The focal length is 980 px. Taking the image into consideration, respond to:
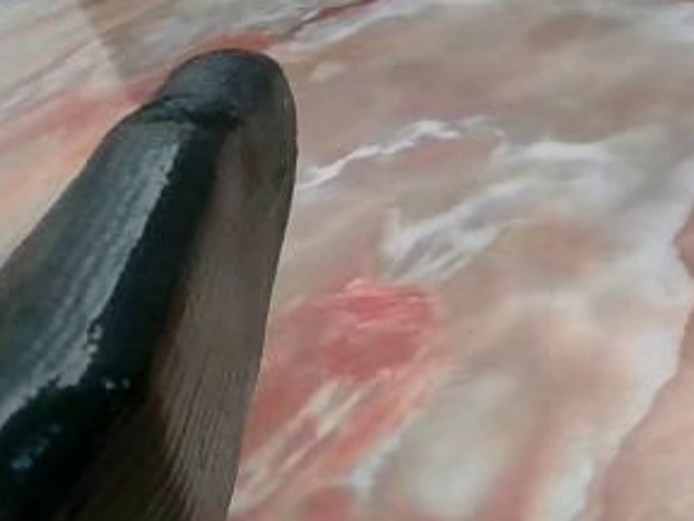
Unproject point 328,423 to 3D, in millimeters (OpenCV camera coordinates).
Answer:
(-4, 39, 246)

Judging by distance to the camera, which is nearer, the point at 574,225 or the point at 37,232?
the point at 37,232

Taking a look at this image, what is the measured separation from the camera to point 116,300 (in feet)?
0.202

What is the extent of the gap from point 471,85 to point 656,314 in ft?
0.542

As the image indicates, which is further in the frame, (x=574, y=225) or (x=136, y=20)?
(x=136, y=20)

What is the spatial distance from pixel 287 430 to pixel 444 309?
0.174 feet

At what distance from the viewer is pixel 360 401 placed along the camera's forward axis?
24.9cm

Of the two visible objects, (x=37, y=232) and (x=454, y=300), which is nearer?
(x=37, y=232)

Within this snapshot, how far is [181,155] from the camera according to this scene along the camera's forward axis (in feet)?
0.235

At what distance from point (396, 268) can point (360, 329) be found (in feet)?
0.087

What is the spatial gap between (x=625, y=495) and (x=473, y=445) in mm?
38

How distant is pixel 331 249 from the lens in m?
0.311

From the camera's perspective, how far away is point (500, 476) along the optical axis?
21.4cm

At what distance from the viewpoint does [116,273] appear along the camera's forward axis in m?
0.063

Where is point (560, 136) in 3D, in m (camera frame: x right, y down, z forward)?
(0.072, -0.042, 0.320)

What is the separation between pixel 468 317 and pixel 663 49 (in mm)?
153

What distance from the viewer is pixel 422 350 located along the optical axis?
0.256 m

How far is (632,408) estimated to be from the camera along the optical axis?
216 mm

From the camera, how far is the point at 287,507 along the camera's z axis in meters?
0.229

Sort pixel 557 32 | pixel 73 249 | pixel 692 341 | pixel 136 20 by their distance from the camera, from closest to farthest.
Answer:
pixel 73 249 < pixel 692 341 < pixel 557 32 < pixel 136 20

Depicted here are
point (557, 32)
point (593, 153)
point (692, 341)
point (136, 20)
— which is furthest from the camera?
point (136, 20)

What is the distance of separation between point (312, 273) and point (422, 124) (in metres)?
0.091

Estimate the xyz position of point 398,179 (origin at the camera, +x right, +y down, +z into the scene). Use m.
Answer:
(0.018, -0.028, 0.333)
